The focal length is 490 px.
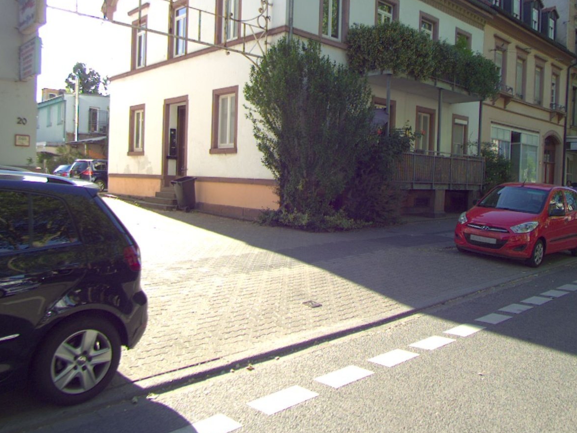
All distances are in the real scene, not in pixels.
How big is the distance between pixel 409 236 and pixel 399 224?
220cm

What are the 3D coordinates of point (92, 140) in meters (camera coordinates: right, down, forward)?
(-12.98, -4.79, 31.41)

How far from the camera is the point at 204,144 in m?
15.9

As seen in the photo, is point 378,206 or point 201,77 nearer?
point 378,206

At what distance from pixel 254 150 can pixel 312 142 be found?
2473 mm

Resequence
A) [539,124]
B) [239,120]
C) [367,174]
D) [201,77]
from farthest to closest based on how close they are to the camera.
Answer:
[539,124], [201,77], [239,120], [367,174]

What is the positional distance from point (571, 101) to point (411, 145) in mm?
19587

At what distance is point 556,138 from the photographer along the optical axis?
28726 millimetres

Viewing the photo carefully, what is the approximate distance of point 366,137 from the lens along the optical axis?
12.8 meters

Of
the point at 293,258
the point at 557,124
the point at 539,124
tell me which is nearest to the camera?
the point at 293,258

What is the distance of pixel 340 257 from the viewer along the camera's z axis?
8809 millimetres

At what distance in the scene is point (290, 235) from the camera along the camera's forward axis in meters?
11.3

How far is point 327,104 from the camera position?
1173 centimetres

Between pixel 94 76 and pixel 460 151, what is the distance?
68981mm

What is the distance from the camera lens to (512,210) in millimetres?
9914

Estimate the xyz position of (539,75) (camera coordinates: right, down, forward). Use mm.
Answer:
(12743, -6928, 25328)

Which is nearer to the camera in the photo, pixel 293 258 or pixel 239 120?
pixel 293 258

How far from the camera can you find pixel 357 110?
1258 cm

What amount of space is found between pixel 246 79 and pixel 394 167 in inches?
195

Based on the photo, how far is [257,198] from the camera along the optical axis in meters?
14.2

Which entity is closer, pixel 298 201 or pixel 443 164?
pixel 298 201

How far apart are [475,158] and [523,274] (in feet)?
32.7

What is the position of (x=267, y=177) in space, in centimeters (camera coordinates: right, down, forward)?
(-61, -105, 1378)
